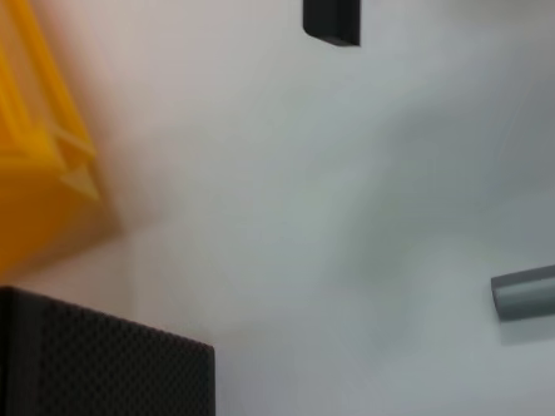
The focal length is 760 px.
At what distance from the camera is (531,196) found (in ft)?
0.769

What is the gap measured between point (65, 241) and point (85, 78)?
63 millimetres

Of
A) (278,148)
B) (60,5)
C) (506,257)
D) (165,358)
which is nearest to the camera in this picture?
(165,358)

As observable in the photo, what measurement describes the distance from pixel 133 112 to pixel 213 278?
7.1 centimetres

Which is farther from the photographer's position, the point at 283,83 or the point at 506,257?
the point at 283,83

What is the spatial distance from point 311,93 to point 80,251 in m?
0.098

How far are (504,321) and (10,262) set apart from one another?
164 millimetres

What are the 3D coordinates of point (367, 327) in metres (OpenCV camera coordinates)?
(0.028, 0.038, 0.237)

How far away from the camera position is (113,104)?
28.5cm

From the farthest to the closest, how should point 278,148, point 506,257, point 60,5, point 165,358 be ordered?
point 60,5 > point 278,148 > point 506,257 > point 165,358

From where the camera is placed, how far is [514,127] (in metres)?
0.242

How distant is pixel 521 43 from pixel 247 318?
0.417 ft

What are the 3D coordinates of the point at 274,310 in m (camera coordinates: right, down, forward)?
(-0.001, 0.033, 0.247)

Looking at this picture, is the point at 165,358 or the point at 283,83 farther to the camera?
the point at 283,83

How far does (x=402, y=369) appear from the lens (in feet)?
0.758

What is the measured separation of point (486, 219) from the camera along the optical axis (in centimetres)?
23.6

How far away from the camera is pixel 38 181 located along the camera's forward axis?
20.7 cm

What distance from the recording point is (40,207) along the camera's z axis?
22.6cm

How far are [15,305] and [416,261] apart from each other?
0.427 feet

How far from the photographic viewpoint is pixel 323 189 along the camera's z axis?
0.254 metres

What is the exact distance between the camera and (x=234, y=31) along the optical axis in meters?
0.279

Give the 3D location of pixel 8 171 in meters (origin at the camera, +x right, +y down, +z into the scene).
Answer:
(-0.067, -0.009, 0.194)

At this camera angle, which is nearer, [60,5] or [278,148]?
[278,148]
